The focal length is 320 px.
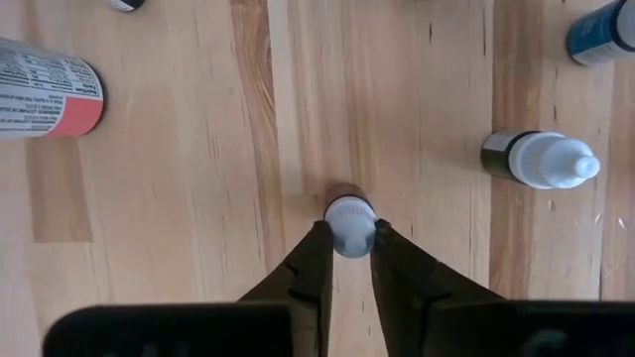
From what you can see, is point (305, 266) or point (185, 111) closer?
point (305, 266)

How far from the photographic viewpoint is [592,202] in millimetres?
128

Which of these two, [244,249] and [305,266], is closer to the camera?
[305,266]

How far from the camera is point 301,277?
2.64 inches

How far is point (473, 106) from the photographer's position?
127mm

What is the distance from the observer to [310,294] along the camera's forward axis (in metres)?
0.061

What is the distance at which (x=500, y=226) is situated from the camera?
0.133 m

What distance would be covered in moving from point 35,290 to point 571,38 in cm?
26.4

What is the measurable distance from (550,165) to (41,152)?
0.669 feet

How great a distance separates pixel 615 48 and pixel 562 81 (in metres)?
0.021

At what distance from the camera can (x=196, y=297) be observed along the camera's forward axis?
15.4 centimetres

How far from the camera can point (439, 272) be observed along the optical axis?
0.225ft

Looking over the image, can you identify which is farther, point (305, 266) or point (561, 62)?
point (561, 62)

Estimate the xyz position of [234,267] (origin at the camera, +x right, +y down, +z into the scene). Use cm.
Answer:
(-4.1, 4.1, 14.9)

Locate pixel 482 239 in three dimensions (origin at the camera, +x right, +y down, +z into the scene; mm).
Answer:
(67, 26, 135)

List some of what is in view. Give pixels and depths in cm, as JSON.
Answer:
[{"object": "tall red-labelled bottle", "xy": [51, 89], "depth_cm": 11.3}, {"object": "white dropper cap", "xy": [541, 159], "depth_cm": 9.3}]

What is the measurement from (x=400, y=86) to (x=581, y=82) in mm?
69

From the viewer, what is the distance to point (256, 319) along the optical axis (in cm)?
3.5
